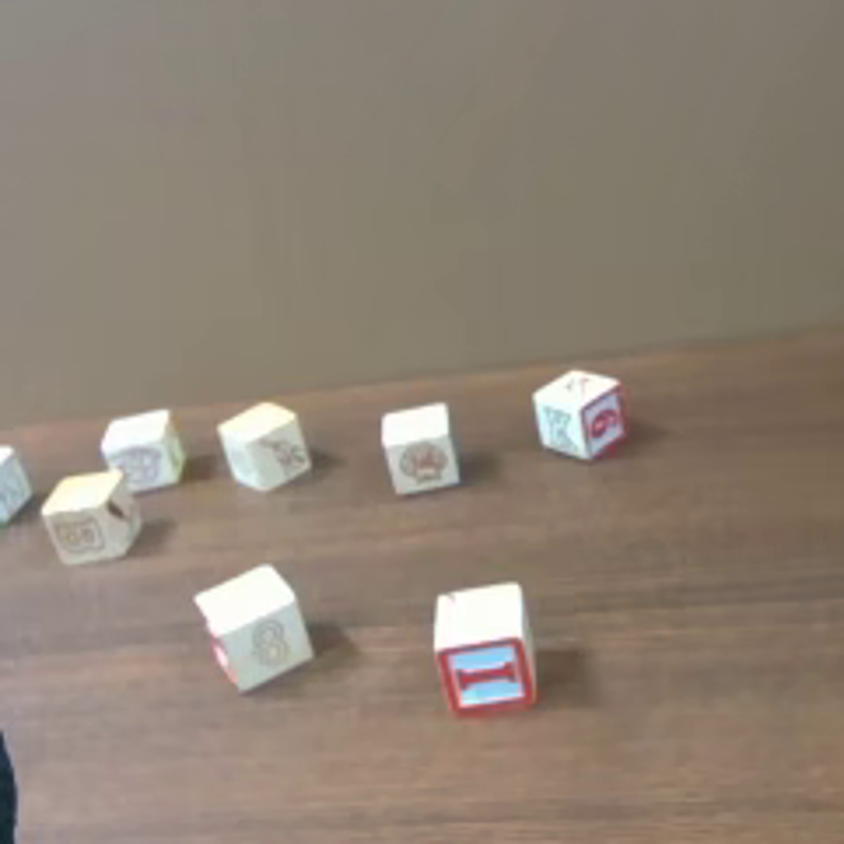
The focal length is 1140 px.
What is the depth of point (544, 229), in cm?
61.2
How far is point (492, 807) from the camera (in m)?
0.346
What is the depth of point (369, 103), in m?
0.588
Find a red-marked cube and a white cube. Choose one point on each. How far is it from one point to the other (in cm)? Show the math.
Red-marked cube: at (485, 646), depth ≈ 37.4 cm
White cube: at (260, 635), depth ≈ 41.1 cm
Difference across the image ≈ 8.4 cm
Depth difference = 41.1 − 37.4 = 3.7 cm
Straight-line distance = √(difference across the image² + depth difference²) = √(8.4² + 3.7²) = 9.2 cm
